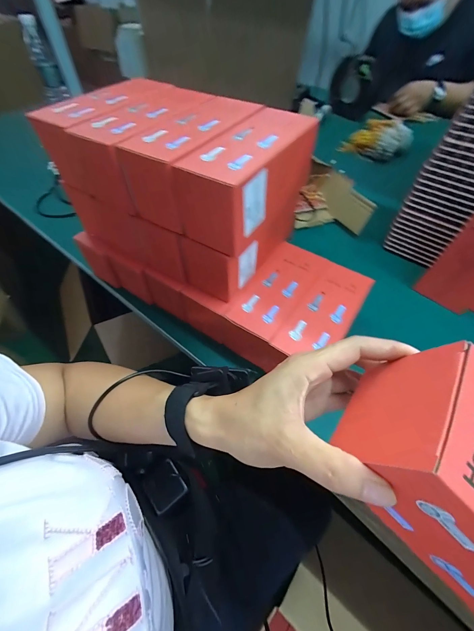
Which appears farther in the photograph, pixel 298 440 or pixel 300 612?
pixel 300 612

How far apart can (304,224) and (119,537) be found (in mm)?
570

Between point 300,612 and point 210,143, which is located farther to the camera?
point 300,612

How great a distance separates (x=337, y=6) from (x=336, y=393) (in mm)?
808

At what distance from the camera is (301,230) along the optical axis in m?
0.586

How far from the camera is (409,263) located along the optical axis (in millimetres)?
525

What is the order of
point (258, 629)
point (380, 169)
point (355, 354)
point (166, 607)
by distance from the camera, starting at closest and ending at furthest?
point (355, 354), point (166, 607), point (258, 629), point (380, 169)

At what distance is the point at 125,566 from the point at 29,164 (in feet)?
2.719

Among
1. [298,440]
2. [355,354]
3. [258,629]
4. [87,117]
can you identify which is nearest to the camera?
[298,440]

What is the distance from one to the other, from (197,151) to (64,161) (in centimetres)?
20.3

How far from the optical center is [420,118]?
2.781 ft

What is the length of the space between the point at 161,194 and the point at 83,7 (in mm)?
1670

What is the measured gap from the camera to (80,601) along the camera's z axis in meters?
0.163

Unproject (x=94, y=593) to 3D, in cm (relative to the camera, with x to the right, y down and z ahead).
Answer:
(-9.0, 17.6, 16.9)

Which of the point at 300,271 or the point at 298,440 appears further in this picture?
the point at 300,271

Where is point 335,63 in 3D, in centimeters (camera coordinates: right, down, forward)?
(27.4, -70.4, 74.7)

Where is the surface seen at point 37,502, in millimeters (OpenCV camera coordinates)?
(-125, 118, 168)

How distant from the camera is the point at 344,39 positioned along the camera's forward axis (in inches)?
25.76

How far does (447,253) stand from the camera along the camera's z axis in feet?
1.384

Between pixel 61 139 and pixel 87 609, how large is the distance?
1.417ft

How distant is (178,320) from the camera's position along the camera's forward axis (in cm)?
46.3

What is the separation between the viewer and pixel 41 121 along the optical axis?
313 mm

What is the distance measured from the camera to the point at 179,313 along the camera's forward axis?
1.446 feet
